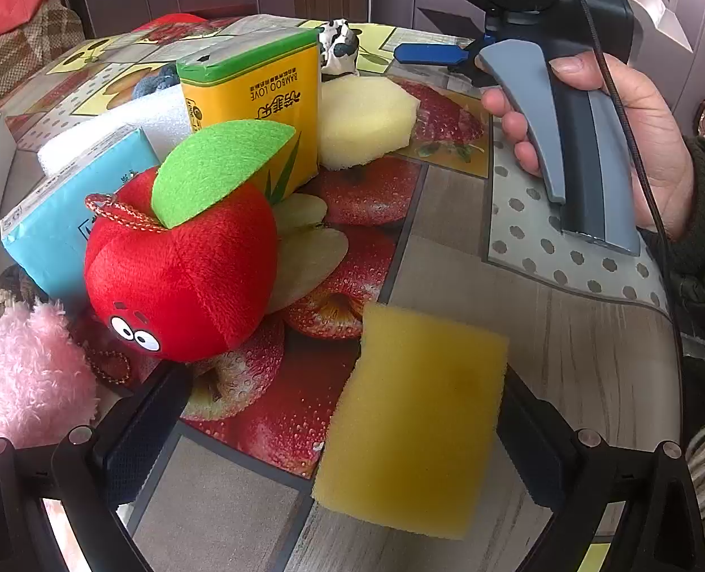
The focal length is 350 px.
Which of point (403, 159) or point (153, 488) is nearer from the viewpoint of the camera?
point (153, 488)

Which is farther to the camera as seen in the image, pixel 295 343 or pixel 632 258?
pixel 632 258

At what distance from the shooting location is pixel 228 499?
3.48 inches

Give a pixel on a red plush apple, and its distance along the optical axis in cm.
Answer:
(181, 262), 7.9 cm

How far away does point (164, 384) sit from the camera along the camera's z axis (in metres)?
0.088

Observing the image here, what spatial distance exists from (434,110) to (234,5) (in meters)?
0.633

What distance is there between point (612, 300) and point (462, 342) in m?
0.097

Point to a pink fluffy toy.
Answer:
[23, 381]

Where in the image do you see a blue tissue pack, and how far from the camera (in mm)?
(68, 206), 92 mm

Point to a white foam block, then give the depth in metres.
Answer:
(162, 119), 0.122 metres

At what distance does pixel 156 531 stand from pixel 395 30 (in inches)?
16.14

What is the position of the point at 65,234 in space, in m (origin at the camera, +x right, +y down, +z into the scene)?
(-0.105, -0.018, 0.095)

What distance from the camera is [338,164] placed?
0.157 meters

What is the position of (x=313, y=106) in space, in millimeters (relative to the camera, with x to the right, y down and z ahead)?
(-15, -72, 125)

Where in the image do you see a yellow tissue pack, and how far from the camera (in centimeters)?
(255, 110), 10.5 centimeters

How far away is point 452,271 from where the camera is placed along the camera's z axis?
0.135m

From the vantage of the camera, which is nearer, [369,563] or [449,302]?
[369,563]

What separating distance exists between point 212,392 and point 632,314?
0.592 ft

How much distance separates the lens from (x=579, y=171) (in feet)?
0.410

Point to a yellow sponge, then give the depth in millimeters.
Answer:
[413,426], 78 millimeters

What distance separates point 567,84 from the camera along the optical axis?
0.119 metres

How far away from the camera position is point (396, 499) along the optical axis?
0.069m

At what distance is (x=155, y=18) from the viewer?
0.547 m
